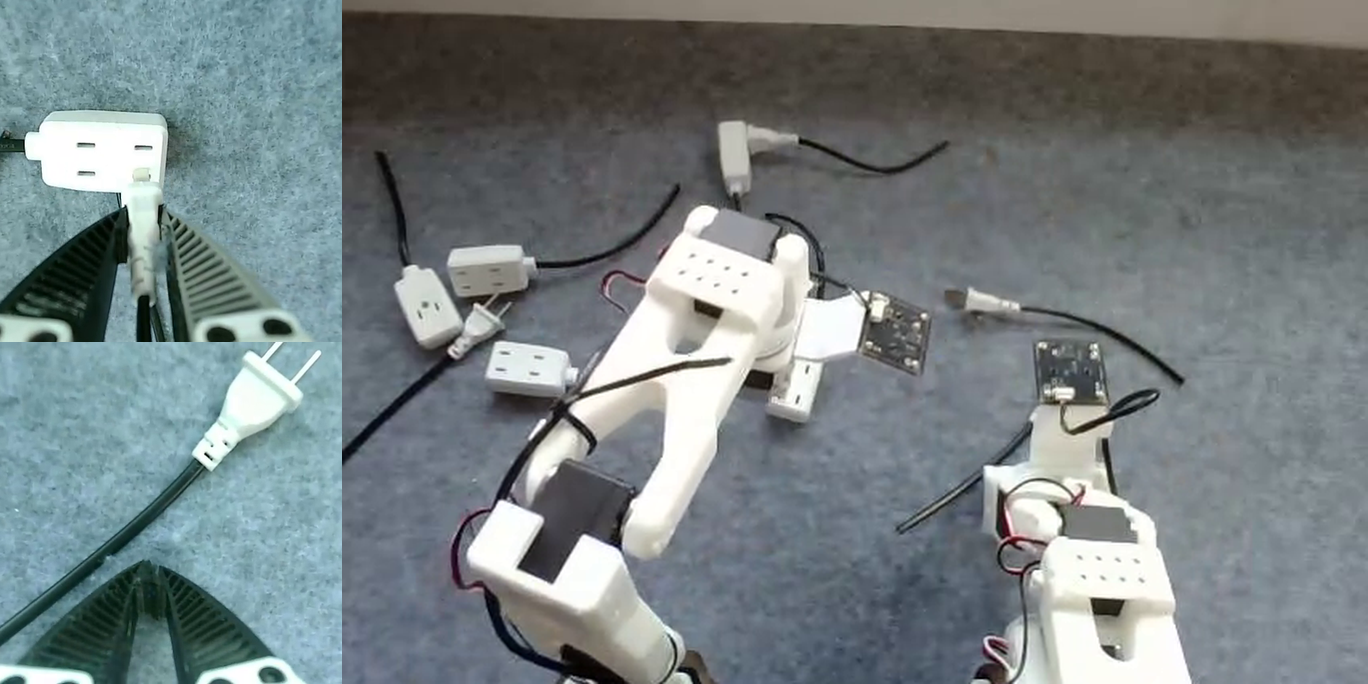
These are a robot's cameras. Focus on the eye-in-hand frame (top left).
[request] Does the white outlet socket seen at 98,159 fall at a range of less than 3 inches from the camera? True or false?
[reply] False
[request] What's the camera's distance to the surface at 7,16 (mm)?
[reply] Approx. 146 millimeters
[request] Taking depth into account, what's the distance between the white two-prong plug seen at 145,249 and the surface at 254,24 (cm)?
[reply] Approx. 10.1 centimeters
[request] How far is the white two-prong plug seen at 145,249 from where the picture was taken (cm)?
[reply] Approx. 12.7 centimeters
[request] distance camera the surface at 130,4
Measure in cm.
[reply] Approx. 14.4 centimeters
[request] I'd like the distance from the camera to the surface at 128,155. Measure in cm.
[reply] Approx. 15.1 centimeters
